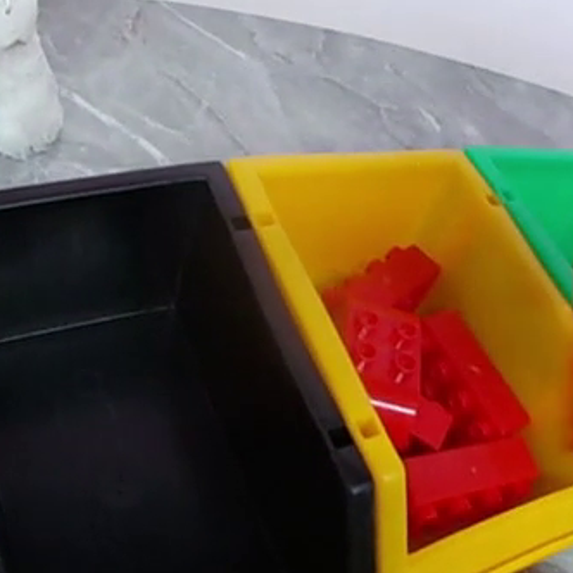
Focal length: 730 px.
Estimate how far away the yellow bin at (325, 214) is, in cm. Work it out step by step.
True size ≈ 18.1 cm
Edge pixels: (375, 154), (510, 571)
Apparent size = √((510 − 375)² + (571 − 154)²) = 438 px
Depth = focal length × true size ÷ apparent size = 730 × 18.1 ÷ 438 = 30.2 cm
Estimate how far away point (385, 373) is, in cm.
27.6
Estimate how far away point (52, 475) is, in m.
0.25
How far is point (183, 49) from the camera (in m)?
0.42
